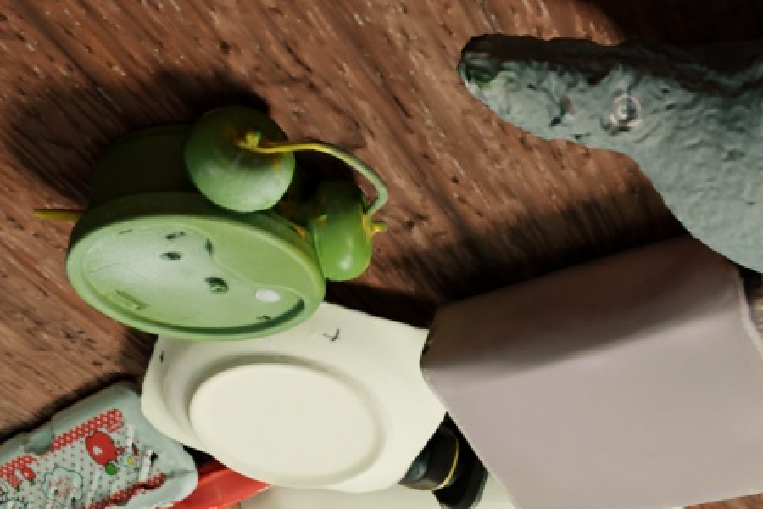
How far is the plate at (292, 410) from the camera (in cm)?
87.4
